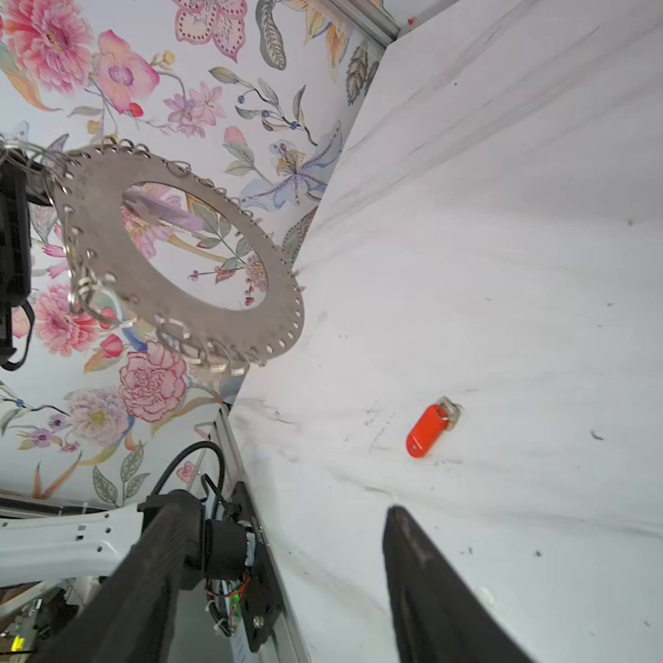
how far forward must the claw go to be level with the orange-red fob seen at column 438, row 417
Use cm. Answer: It's 17.6 centimetres.
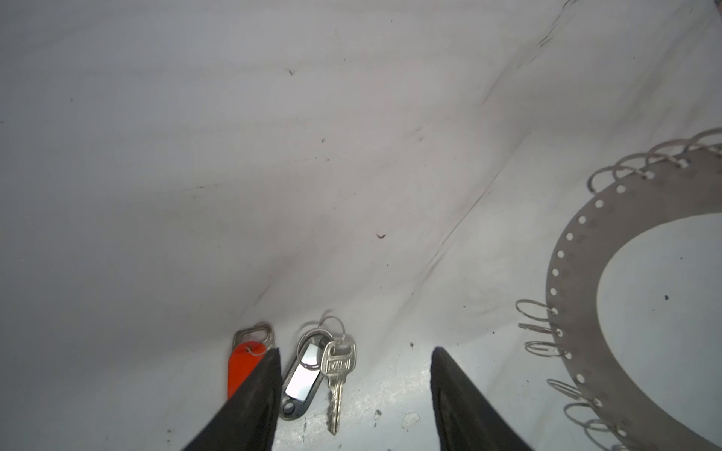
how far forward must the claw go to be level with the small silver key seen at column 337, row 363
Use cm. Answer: It's 4.7 centimetres.
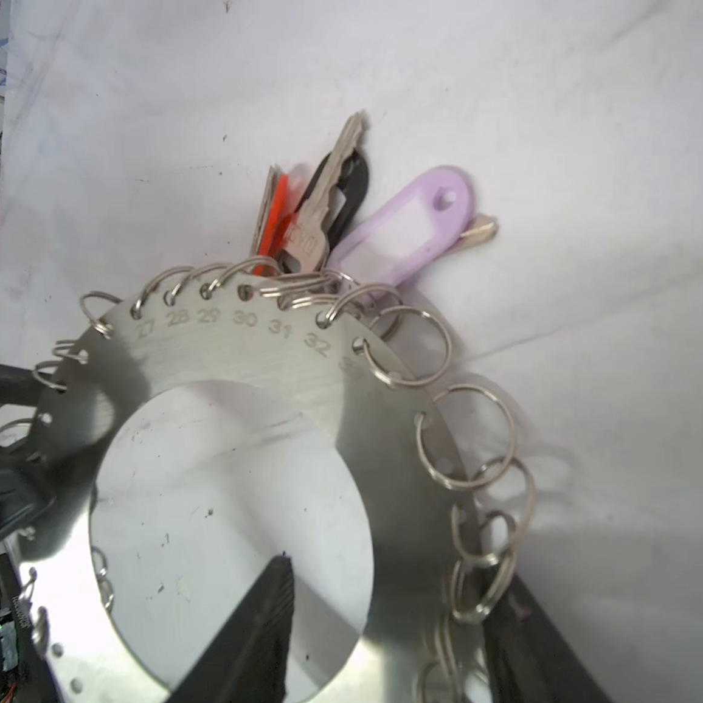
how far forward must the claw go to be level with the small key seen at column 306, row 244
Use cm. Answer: It's 6.8 centimetres.
